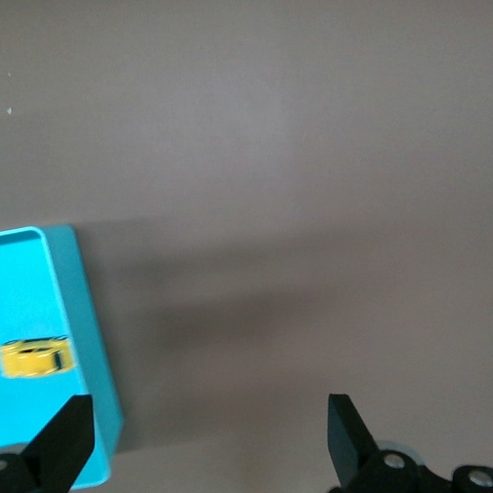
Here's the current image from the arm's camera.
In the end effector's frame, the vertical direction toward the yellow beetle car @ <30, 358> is down.
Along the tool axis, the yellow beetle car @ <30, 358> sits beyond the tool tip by 31.8 cm.
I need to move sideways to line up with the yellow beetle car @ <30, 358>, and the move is 24.7 cm left.
